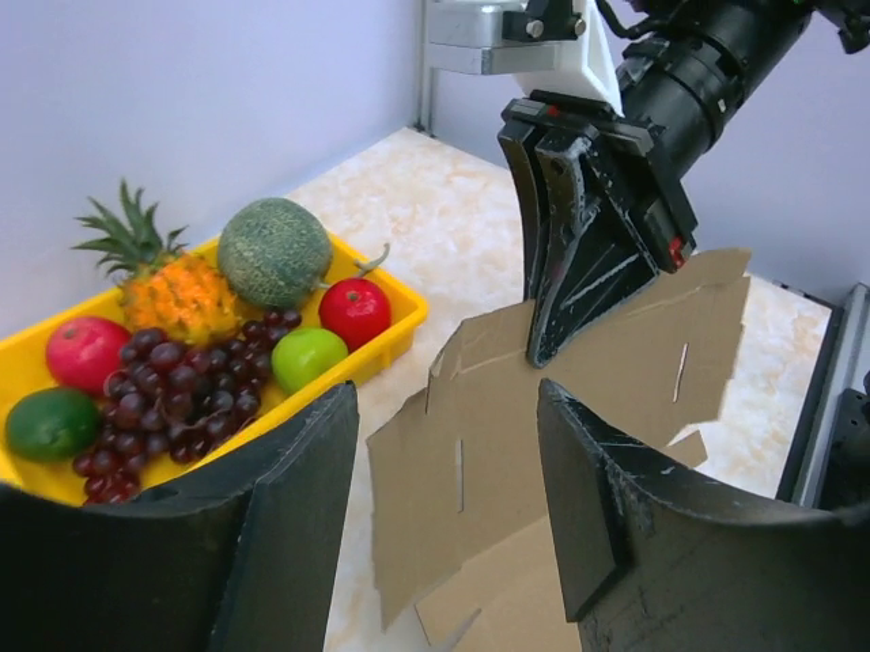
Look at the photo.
Given that the green apple won't move, must the paper box located at x=457, y=510 go left or right to reach it?
Answer:
left
So to get the yellow tray located at x=25, y=374 to the paper box located at x=457, y=510, are we moving it closer to the camera or farther from the camera?
Answer:
closer
Horizontal direction for moving the yellow tray located at x=25, y=374 to the green apple? (left/right)
Answer:
right
Does the paper box located at x=457, y=510 lie closer to the camera than the green apple, or farther from it?
Answer:
closer
Would the green apple be too wide for fingers opened to 10 cm? (yes/no)
Answer:
no
